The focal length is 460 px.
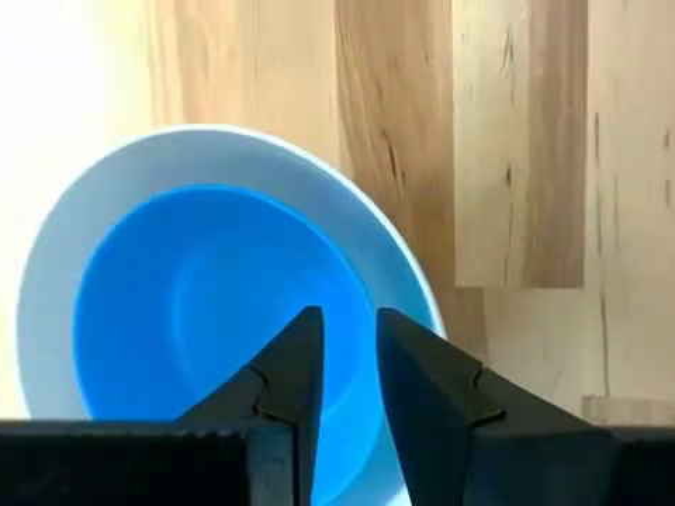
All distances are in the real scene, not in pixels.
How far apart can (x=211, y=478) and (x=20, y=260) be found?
0.837ft

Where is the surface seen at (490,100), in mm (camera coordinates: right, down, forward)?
(56, -56, 171)

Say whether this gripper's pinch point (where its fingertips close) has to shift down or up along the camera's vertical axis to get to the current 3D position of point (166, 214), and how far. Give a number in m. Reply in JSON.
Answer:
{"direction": "up", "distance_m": 0.035}

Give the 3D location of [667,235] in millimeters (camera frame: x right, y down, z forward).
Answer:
(112, -6, 160)

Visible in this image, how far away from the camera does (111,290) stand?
17.3 cm

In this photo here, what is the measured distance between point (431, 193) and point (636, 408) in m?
0.106

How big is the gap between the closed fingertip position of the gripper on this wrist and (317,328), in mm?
19

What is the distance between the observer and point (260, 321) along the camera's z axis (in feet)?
0.631

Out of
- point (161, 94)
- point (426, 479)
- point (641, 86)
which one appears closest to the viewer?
point (426, 479)

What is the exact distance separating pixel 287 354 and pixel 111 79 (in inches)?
7.59

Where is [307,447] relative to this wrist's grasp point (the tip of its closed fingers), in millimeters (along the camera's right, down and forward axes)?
(-8, 11, -36)

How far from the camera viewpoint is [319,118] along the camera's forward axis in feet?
0.613

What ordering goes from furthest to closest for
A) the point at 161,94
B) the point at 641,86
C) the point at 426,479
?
the point at 161,94
the point at 641,86
the point at 426,479

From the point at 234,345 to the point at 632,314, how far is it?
0.153 m

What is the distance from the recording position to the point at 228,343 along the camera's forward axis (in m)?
0.196

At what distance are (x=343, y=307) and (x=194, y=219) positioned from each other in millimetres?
67

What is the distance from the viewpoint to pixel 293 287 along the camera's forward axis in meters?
0.186

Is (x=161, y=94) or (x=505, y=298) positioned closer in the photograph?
(x=505, y=298)

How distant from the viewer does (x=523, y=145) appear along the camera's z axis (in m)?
0.169

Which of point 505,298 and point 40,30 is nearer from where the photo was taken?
point 505,298

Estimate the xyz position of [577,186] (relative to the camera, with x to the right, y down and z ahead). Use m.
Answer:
(0.085, -0.024, 0.166)

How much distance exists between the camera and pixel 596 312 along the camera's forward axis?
0.167 meters

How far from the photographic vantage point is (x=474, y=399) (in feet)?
0.212

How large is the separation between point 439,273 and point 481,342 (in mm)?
31

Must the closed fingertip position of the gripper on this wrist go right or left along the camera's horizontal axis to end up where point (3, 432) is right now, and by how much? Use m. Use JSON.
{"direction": "left", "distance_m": 0.029}

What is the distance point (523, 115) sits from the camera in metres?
0.168

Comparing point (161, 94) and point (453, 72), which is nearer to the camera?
point (453, 72)
